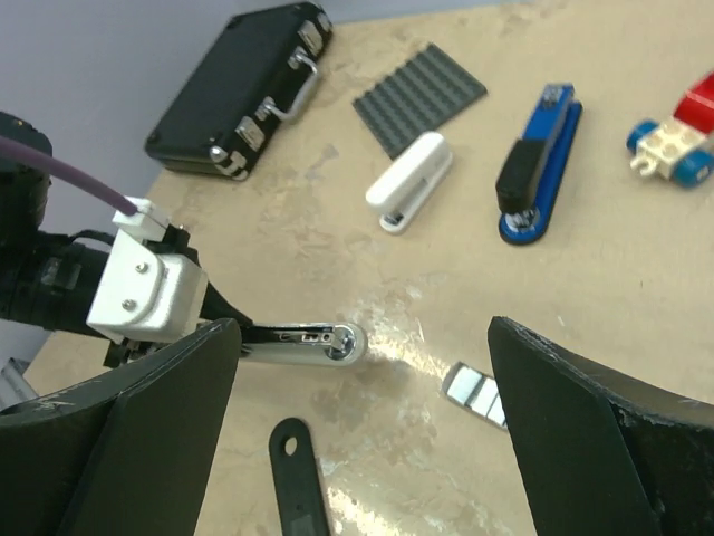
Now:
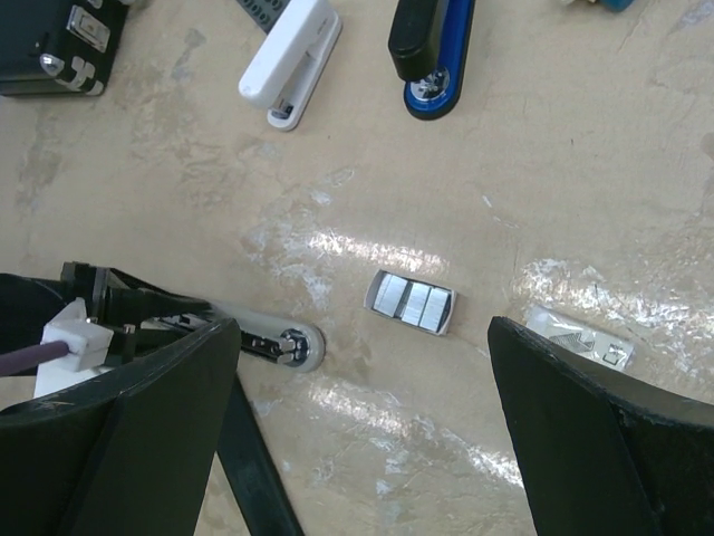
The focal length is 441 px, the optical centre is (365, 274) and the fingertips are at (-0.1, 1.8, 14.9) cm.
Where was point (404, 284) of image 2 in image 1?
[478, 377]
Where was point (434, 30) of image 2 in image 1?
[534, 180]
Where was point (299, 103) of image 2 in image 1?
[409, 214]
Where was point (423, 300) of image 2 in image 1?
[493, 395]
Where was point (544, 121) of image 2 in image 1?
[618, 263]
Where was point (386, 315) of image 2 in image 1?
[458, 402]
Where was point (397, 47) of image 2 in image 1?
[503, 188]
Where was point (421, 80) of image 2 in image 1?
[515, 214]
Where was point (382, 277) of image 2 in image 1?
[458, 368]
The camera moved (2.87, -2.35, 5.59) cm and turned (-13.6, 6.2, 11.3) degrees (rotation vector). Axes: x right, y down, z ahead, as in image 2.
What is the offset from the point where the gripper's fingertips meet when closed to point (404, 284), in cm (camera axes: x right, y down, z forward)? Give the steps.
Same point in image 1: (478, 377)
Lens distortion: small
Without the rotation = (478, 377) rotated by (13.6, -6.2, -11.3) degrees = (434, 252)
Parallax in y = 252 - 284 = -32 px
Pixels from centre = 252 - 274 = -22 px
Depth = (focal length * move down - pixels from centre * move ahead) / parallax = (441 * (-2.35) - (-22) * 5.59) / (-32) = (-1036.35 - (-122.98)) / (-32) = -913.37 / (-32) = 28.5 cm
Right of the camera = (x - centre x) * depth / focal length = (404 - 365) * 28.5 / 441 = 2.5 cm
Down from the camera = (y - centre y) * depth / focal length = (284 - 274) * 28.5 / 441 = 0.6 cm
From the fingertips = (right, down, depth) - fingertips = (2.5, 0.6, 28.5) - (-0.1, 1.8, 14.9) = (2.6, -1.2, 13.6) cm
Between the fingers? no
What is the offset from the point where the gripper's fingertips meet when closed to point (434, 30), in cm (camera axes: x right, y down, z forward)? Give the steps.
Same point in image 1: (534, 180)
Lens distortion: small
Without the rotation = (534, 180) rotated by (13.6, -6.2, -11.3) degrees = (461, 39)
Parallax in x = 461 - 434 = 27 px
Pixels from centre = 461 - 365 = 96 px
Depth = (focal length * move right - pixels from centre * move ahead) / parallax = (441 * 2.87 - 96 * 5.59) / 27 = (1265.67 - 536.64) / 27 = 729.03 / 27 = 27.0 cm
Right of the camera ≈ 4.3 cm
Down from the camera ≈ -15.1 cm
From the fingertips = (right, down, depth) - fingertips = (4.3, -15.1, 27.0) - (-0.1, 1.8, 14.9) = (4.4, -16.9, 12.1) cm
Between the fingers? no
